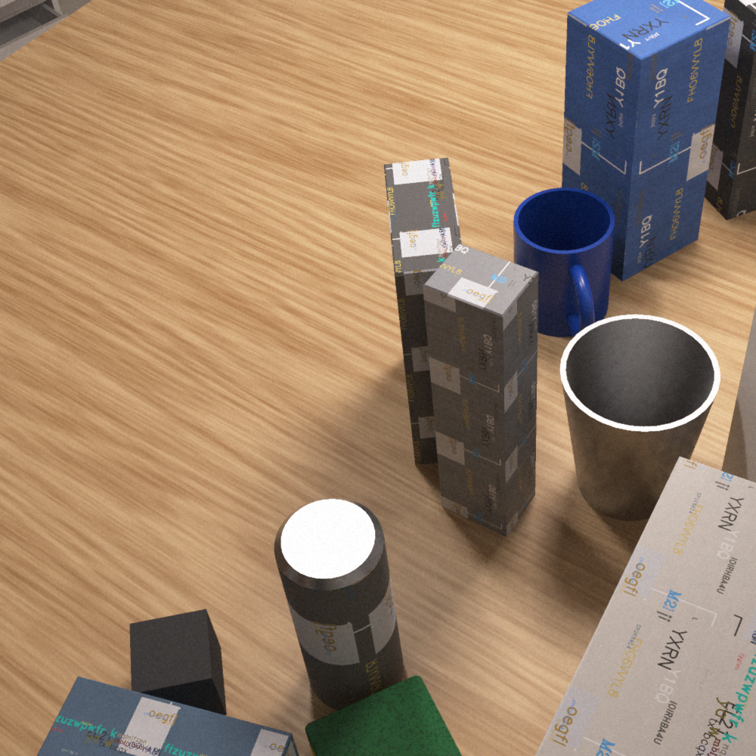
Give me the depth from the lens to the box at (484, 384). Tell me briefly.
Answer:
Depth: 62.0cm.
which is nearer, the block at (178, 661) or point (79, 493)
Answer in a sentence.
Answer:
It looks like the block at (178, 661) is nearer.
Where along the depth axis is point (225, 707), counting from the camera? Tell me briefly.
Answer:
65.5cm, roughly.
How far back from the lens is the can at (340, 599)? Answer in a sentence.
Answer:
The camera is 55.6cm from the can at (340, 599).
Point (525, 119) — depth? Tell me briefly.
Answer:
About 98.8cm from the camera.
